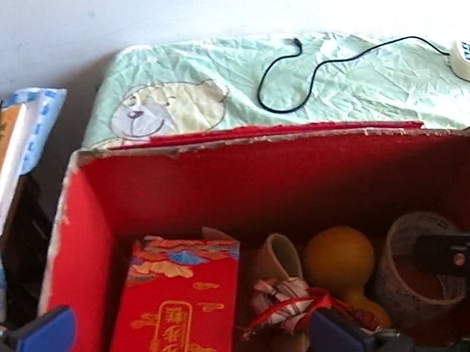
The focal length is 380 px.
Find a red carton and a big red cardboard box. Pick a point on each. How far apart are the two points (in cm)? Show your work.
Red carton: pixel (172, 342), depth ≈ 23.6 cm
Big red cardboard box: pixel (304, 182), depth ≈ 25.9 cm
Gap across the image ≈ 14.1 cm
Depth gap = 25.9 − 23.6 = 2.3 cm
Straight-line distance = √(gap across the image² + depth gap²) = √(14.1² + 2.3²) = 14.3 cm
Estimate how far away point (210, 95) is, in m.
0.473
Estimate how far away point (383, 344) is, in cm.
8.8
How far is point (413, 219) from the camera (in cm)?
26.4
